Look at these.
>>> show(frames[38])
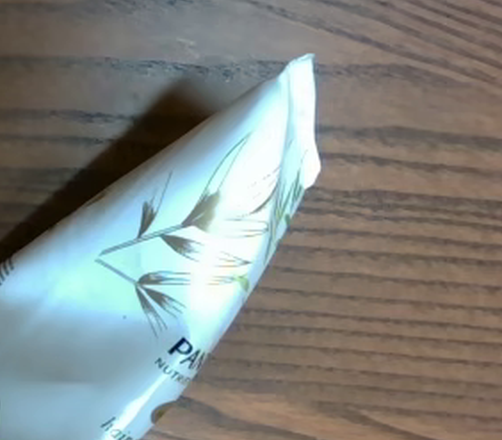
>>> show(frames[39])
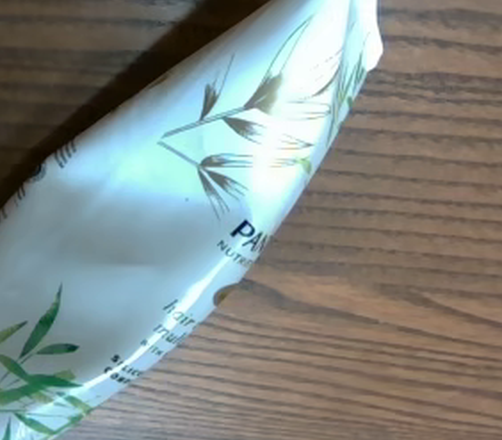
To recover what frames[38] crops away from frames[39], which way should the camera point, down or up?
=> down
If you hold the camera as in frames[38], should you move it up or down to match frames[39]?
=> down
